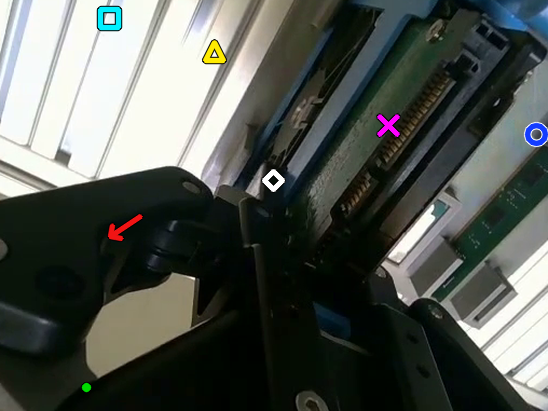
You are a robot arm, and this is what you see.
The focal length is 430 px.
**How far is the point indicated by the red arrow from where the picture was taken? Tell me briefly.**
About 0.089 m from the camera.

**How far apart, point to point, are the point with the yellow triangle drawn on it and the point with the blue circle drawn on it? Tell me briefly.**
About 0.177 m.

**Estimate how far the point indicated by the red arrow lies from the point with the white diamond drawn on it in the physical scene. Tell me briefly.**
Best guess: 0.077 m.

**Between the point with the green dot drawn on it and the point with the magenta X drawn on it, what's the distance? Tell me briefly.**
Looks like 0.087 m.

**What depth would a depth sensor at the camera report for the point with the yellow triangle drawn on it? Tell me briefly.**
Somewhere near 0.224 m.

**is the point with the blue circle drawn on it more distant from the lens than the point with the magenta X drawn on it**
Yes.

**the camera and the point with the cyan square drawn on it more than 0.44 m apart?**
No.

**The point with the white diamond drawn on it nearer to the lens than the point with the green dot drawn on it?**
No.

